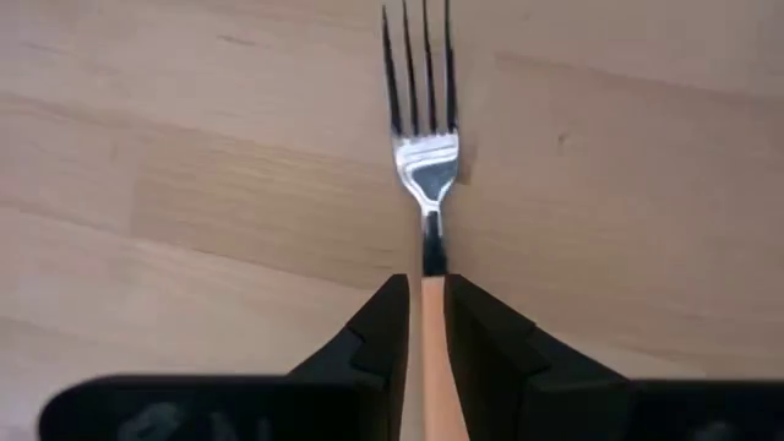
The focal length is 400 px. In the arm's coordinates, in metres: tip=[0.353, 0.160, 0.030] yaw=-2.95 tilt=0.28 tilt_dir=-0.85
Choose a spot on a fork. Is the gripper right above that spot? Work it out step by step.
Fork: pixel (426, 159)
Going straight down, the gripper lands at: (434, 263)
Gap right in the picture ≈ -0.003 m
Gap up in the picture ≈ 0.036 m
Picture right, in the arm's axes = (cos(yaw), sin(yaw)) = (cos(-2.95), sin(-2.95)) = (-0.982, -0.190)
Picture up, in the arm's axes = (-sin(yaw), cos(yaw)) = (0.190, -0.982)
Move = gap right × picture right + gap up × picture up = -0.003 × (-0.982, -0.190) + 0.036 × (0.190, -0.982) = (0.010, -0.035) m
Target = tip + move = (0.353, 0.160) + (0.010, -0.035) = (0.363, 0.125) m
Distance to move = √(0.010² + (-0.035)²) = 0.036 m
Lined up (within 0.02 m)? 0.036 ≥ 0.02, so no
